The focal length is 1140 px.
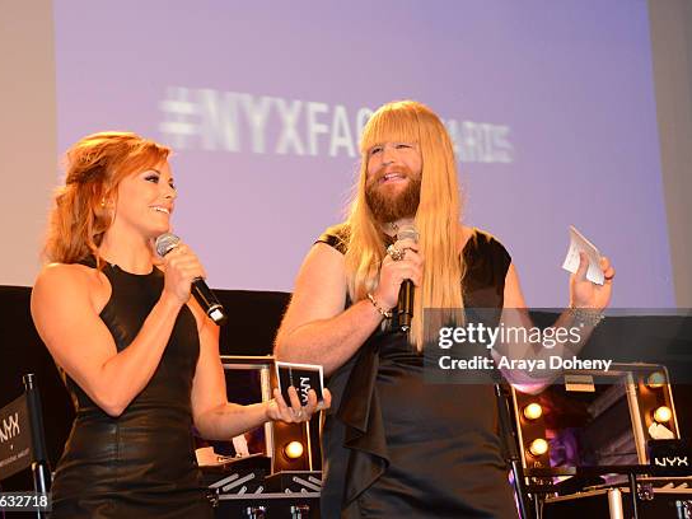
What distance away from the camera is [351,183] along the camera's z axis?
15.4ft

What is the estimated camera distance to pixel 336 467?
2322 mm

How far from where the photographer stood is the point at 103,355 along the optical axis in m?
2.31

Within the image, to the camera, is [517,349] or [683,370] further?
[683,370]

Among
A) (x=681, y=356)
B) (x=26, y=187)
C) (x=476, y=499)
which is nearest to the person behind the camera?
(x=476, y=499)

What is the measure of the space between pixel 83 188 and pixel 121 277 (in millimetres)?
229

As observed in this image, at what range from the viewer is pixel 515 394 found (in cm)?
453

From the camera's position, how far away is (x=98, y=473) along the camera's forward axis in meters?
2.26

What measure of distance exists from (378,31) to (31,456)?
8.17 ft

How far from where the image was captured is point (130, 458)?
89.8 inches

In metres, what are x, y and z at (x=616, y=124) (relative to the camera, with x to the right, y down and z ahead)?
(1.22, -0.61, 5.11)

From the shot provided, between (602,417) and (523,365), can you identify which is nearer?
(523,365)

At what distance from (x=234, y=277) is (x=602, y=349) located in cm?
198

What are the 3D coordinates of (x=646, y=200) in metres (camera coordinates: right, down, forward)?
(1.35, -0.27, 5.10)

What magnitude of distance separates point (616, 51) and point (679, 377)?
5.22 ft

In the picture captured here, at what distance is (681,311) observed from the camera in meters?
5.33

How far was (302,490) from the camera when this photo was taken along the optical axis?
156 inches

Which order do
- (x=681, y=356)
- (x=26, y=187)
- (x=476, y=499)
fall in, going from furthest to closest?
(x=681, y=356), (x=26, y=187), (x=476, y=499)

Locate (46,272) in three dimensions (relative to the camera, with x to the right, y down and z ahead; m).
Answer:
(-0.64, 0.03, 2.43)

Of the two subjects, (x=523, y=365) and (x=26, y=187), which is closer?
(x=523, y=365)

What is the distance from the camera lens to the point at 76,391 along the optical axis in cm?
238

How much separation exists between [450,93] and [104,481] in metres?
2.99

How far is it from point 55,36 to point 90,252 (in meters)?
2.12
